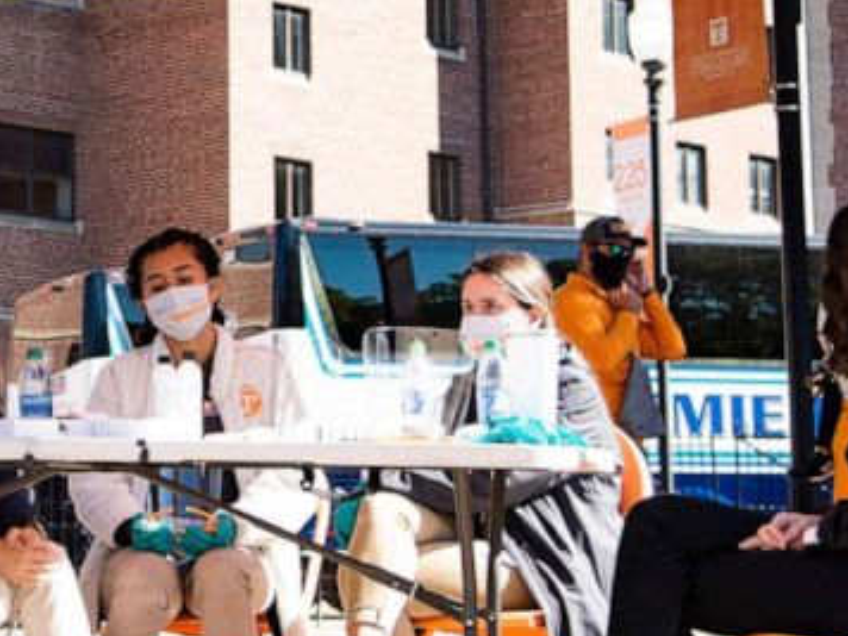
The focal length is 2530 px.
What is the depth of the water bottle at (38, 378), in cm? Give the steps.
Endpoints: (36, 346), (36, 418)
Actual span ≈ 18.8 cm
Span in pixels = 418 − 346 = 72 px
Depth = focal length × actual span / span in pixels = 2530 × 18.8 / 72 = 660.6 cm
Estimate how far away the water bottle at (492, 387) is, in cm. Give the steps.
Endpoints: (494, 340), (486, 426)
Actual span ≈ 21.8 cm
Span in pixels = √((494 − 486)² + (426 − 340)²) = 86 px
Depth = focal length × actual span / span in pixels = 2530 × 21.8 / 86 = 641.3 cm
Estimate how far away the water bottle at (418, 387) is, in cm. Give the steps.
Endpoints: (418, 337), (422, 438)
Actual span ≈ 25.0 cm
Span in pixels = √((422 − 418)² + (438 − 337)²) = 101 px
Depth = focal length × actual span / span in pixels = 2530 × 25.0 / 101 = 626.2 cm
